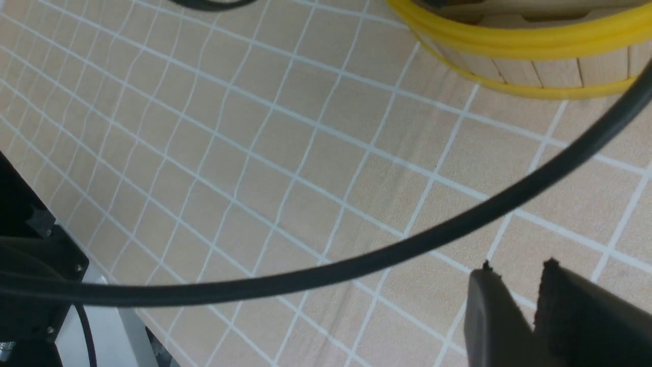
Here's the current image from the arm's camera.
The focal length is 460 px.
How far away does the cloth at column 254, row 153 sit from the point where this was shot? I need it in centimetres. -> 36.1
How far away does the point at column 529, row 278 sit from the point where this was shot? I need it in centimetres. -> 24.0
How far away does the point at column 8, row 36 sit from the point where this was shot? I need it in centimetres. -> 67.7
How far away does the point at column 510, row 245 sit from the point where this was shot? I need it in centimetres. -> 24.7
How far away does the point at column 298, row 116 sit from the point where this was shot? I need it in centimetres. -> 34.2
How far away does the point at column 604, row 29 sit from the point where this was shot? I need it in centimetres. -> 17.8
